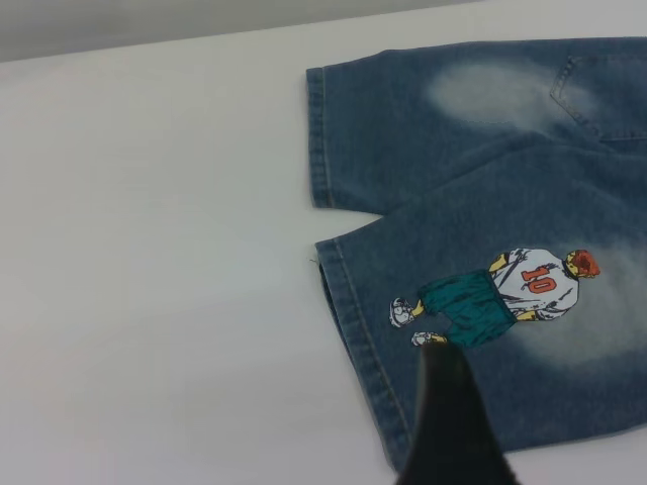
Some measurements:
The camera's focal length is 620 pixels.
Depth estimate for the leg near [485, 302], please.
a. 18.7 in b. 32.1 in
a
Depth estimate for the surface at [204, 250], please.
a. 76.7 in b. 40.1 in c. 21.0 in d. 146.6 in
c
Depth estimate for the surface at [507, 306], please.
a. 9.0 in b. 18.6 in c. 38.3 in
b
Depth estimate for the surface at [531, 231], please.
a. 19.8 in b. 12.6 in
a
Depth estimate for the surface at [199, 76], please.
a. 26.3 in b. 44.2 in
a
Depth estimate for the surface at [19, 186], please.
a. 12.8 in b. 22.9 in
b
